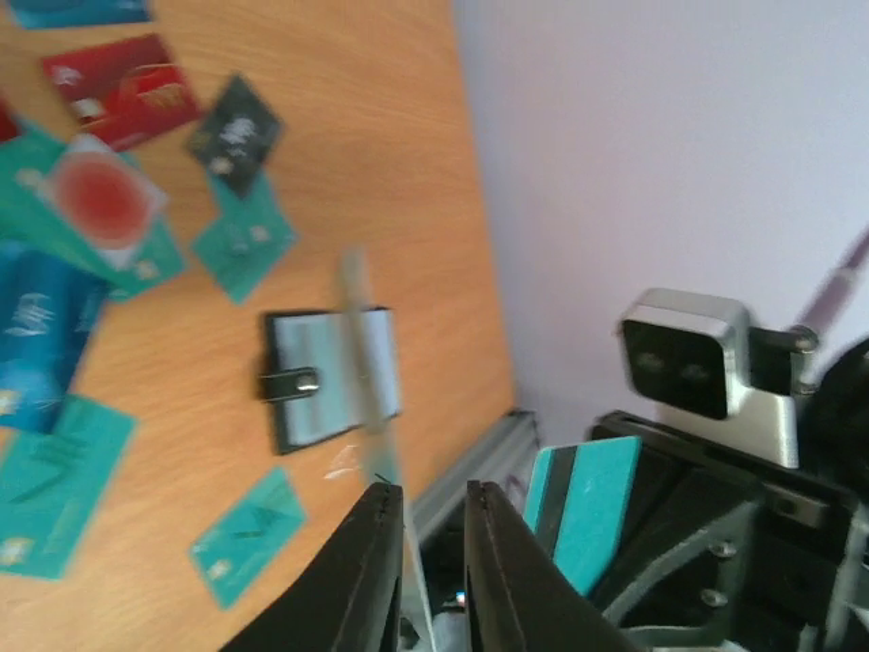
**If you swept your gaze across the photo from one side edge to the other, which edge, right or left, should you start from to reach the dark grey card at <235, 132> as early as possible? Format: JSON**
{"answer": "left"}

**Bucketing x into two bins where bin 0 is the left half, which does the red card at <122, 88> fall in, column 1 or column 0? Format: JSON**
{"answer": "column 0"}

